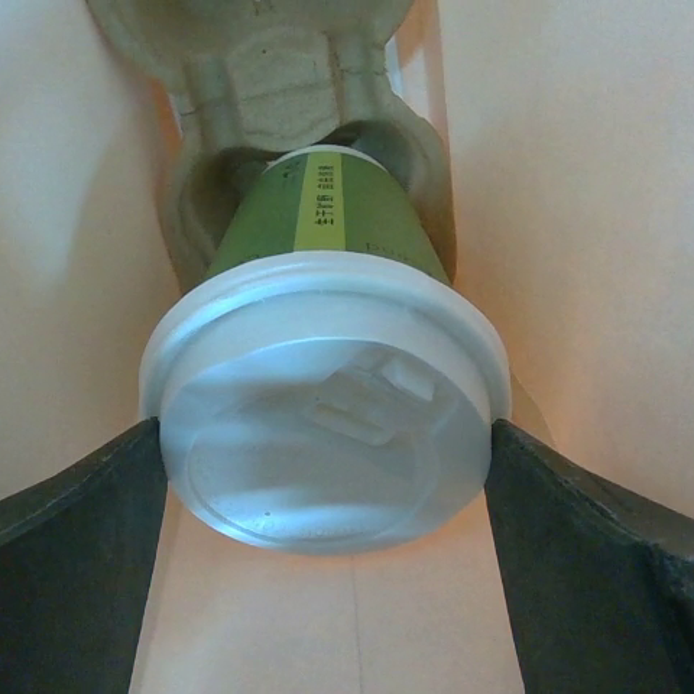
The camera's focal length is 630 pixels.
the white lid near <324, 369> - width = 80 mm.
